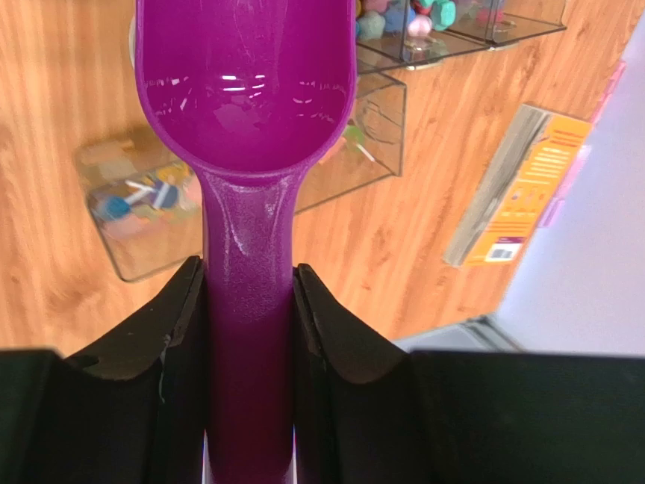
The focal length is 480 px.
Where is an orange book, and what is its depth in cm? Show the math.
Position in the image: (544, 139)
Opposite edges: (478, 263), (558, 113)
Size in pixels = sqrt((558 - 478)^2 + (263 - 113)^2) = 170 px
Real size ≈ 19.3 cm
Depth = focal length * real size / size in pixels = 480 * 19.3 / 170 = 54.5 cm
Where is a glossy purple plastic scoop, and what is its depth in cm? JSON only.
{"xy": [245, 60], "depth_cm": 12.0}
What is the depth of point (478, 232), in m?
0.550
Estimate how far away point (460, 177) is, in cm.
52.4
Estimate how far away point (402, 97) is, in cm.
33.9
